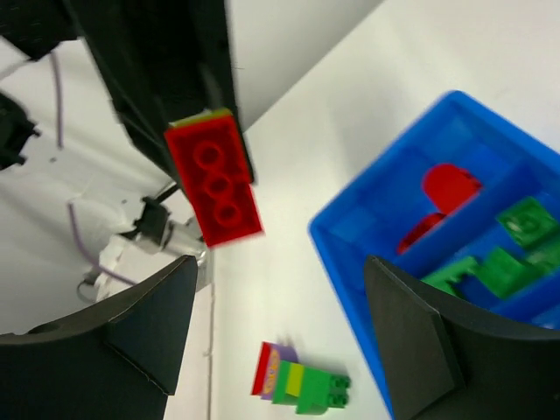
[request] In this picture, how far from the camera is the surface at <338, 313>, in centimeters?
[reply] ~40.7 centimeters
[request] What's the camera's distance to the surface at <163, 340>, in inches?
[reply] ~4.2 inches
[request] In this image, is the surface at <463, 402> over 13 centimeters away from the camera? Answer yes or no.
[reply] No
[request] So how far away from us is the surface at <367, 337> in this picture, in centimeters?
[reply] ~27.6 centimeters
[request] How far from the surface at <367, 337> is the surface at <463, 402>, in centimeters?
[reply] ~21.7 centimeters
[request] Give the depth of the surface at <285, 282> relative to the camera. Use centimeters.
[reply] ~49.2 centimeters
